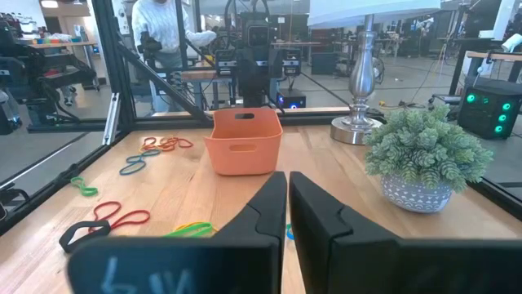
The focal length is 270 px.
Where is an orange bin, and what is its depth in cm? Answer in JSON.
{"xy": [243, 142], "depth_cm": 45.2}
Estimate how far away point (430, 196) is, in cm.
35.4
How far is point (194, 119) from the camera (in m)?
0.78
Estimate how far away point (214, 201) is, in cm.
42.3
